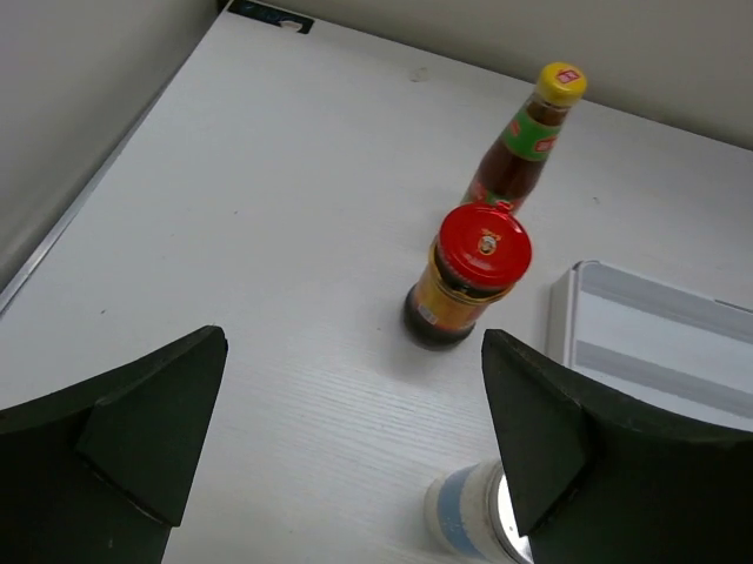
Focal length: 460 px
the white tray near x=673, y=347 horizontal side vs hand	Right
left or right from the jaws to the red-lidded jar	Right
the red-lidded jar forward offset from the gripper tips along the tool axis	13 centimeters
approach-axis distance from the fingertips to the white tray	16 centimeters
